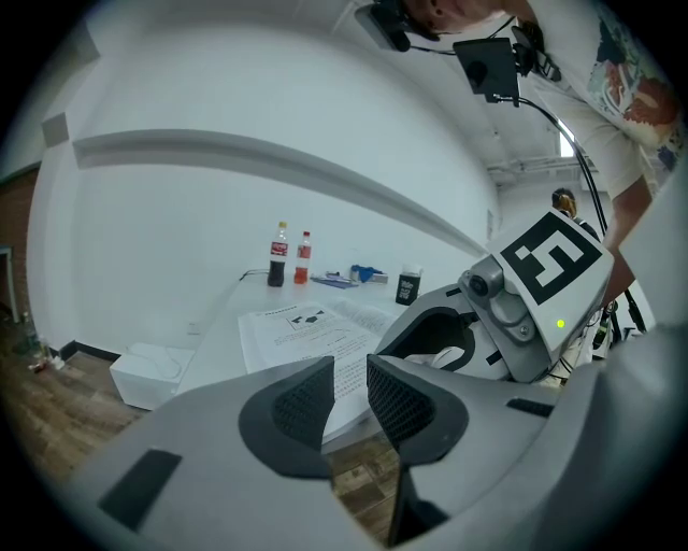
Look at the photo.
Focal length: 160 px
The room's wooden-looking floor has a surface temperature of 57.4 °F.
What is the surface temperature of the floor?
57.4 °F
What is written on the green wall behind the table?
Nothing; the wall is white
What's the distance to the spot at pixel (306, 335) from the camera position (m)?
0.233 meters
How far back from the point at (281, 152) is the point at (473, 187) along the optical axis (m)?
1.044 meters
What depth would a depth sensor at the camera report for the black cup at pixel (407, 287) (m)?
0.590 meters
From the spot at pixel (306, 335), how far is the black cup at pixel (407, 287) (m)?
0.457 meters
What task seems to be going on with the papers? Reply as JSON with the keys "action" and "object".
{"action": "handling with grippers", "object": "printed papers"}
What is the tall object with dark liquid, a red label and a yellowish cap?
A bottle of soda
